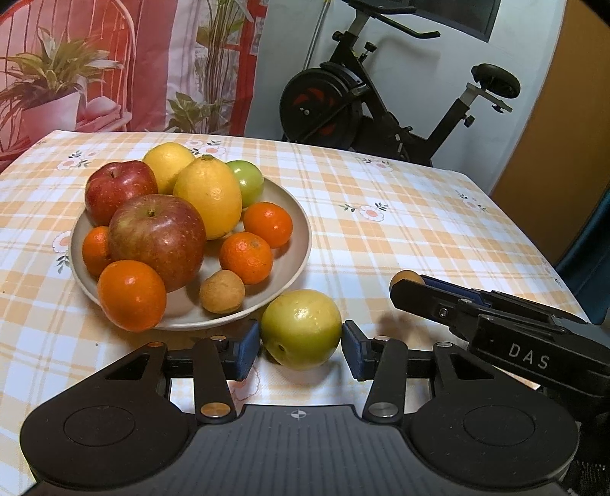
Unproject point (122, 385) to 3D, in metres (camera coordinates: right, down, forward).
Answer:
(-0.048, 0.035, 0.062)

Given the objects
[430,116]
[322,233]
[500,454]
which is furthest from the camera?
[430,116]

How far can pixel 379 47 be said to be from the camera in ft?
3.757

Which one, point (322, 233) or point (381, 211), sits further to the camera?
point (381, 211)

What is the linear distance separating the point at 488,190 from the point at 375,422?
1487mm

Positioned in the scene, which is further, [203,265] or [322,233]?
[322,233]

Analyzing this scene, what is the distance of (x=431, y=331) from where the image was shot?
0.691ft

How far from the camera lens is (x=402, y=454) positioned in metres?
0.044

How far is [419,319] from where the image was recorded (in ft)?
0.716

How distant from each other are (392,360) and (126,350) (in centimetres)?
15.4

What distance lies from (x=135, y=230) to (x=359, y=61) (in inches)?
50.22

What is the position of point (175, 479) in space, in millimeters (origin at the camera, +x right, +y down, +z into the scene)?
(-23, 41, 37)

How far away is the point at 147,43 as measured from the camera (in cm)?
45.4

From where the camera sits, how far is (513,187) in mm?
639

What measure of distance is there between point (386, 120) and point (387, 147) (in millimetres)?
206

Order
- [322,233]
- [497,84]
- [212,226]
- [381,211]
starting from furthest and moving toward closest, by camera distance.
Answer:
1. [497,84]
2. [381,211]
3. [322,233]
4. [212,226]

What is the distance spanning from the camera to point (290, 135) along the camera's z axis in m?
1.423

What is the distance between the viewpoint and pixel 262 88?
1320 mm

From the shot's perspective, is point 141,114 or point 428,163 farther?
point 428,163

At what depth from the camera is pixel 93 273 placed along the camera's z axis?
0.163 m

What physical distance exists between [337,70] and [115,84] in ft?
3.189

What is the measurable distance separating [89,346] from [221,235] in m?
0.128

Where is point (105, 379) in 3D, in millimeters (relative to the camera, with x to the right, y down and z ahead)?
(-55, 35, 63)
